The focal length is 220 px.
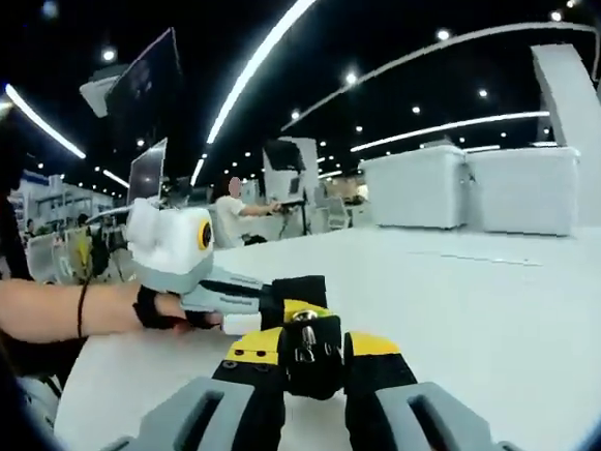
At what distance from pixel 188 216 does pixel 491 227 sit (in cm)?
76.1

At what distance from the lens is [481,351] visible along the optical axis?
0.351 feet

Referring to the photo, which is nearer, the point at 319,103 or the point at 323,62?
the point at 323,62

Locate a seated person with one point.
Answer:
[236,200]

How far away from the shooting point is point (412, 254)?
41.6cm

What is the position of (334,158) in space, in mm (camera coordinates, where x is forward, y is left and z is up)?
(4852, -777, 1550)

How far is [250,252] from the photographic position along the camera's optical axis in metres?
0.600

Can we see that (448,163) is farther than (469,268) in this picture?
Yes

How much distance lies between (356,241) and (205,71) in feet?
9.560

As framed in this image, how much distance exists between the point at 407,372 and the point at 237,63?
3.073 metres

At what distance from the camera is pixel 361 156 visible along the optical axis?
184.91 inches

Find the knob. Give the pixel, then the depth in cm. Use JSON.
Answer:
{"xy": [308, 336], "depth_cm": 13.9}

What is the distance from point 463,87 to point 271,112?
3.684 metres

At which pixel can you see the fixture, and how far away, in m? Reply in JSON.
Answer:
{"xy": [314, 372], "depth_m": 0.090}

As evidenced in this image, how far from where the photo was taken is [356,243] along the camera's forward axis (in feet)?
1.955

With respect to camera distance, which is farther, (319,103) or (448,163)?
(319,103)

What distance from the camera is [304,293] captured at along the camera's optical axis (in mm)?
200

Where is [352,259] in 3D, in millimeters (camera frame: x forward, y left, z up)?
(445, -108, -71)

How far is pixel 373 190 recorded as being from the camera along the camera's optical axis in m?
0.871

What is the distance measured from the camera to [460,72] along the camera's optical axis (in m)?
2.155
